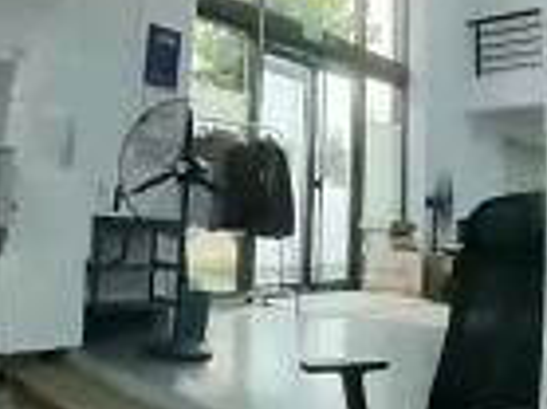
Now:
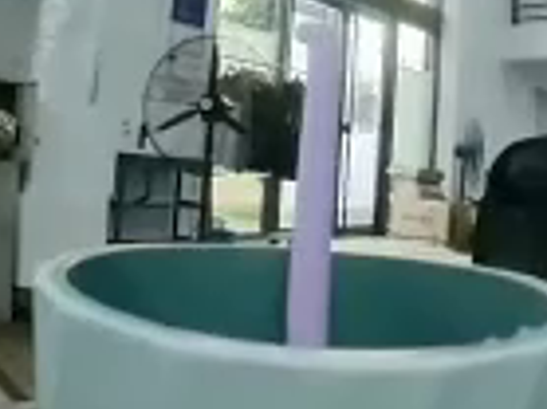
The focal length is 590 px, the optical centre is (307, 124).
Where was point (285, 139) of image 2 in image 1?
[258, 197]
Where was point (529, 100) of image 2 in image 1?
[496, 148]
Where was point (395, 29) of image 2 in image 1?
[363, 84]
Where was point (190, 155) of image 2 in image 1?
[166, 216]
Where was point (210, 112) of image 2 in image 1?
[185, 174]
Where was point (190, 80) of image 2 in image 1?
[165, 142]
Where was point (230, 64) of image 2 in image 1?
[203, 125]
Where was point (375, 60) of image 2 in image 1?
[344, 116]
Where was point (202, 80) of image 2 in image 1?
[176, 142]
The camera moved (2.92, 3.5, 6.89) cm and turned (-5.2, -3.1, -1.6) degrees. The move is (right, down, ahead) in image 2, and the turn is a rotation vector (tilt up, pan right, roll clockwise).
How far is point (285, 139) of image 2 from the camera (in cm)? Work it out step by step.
Match in image 1: (258, 197)
Lens distortion: small
With the camera's turn undone = (258, 197) rotated by (5.2, 3.1, 1.6) degrees = (289, 142)
Shift in x = 289 - 285 = 4 px, too small to triangulate
Estimated depth: about 431.6 cm
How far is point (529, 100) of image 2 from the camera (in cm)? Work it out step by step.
Match in image 1: (496, 148)
Lens distortion: too large to triangulate
Estimated depth: about 688.0 cm
